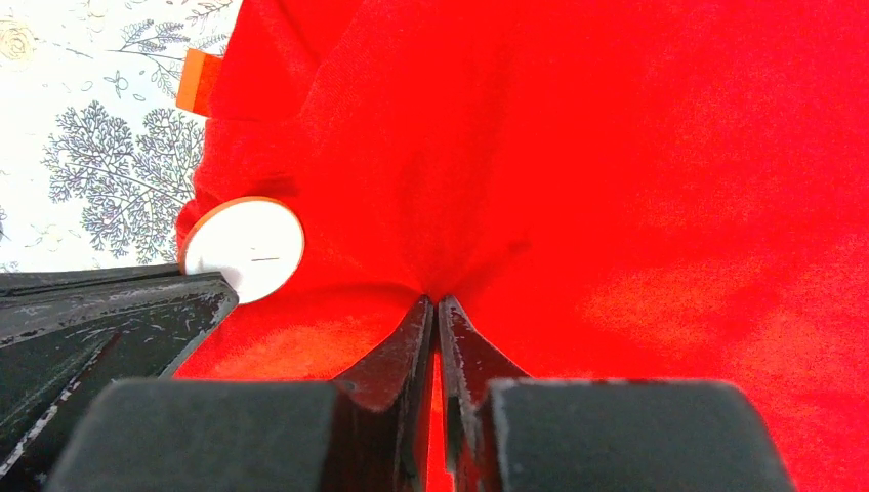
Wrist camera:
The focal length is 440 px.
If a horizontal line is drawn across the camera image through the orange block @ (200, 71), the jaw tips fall below it.
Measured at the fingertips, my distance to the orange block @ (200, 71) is 13.5 cm.
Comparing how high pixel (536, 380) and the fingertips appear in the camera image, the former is lower.
